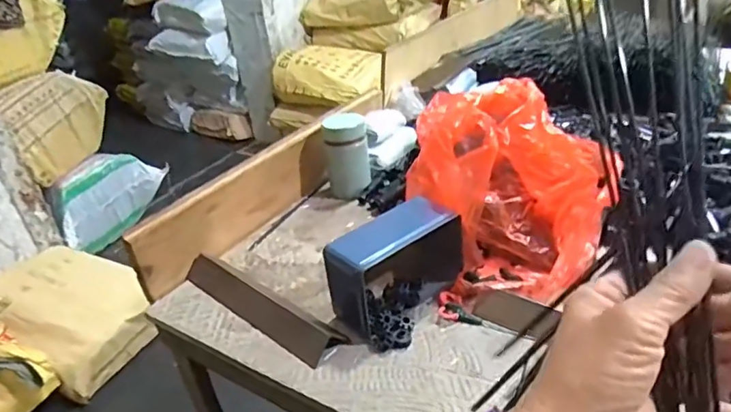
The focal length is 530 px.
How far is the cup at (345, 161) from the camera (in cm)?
80.2
